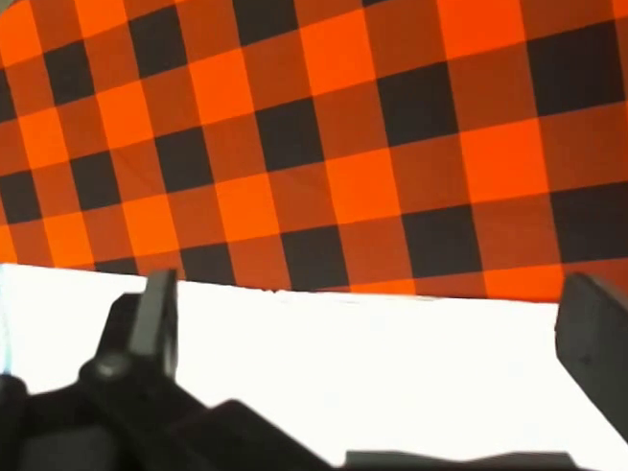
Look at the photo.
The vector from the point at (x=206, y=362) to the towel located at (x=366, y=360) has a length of 0.12 m.
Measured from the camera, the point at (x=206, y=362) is 0.51 m away.
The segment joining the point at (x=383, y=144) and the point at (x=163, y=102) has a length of 0.16 m.
